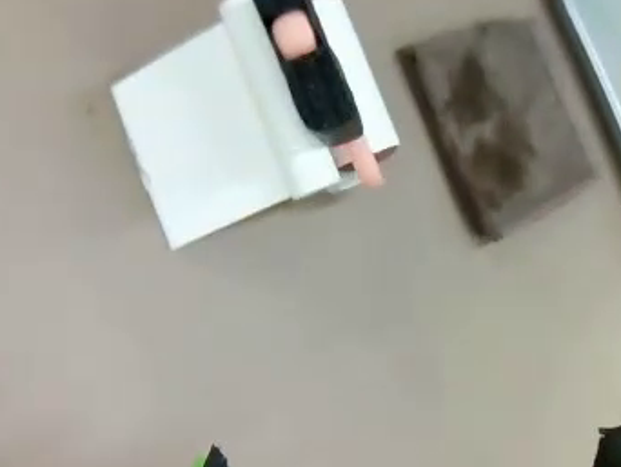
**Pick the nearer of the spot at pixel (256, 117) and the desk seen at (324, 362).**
the spot at pixel (256, 117)

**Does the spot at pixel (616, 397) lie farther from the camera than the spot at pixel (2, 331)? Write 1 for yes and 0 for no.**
1

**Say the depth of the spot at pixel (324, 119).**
25.5 centimeters

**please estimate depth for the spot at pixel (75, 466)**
32.5 centimeters

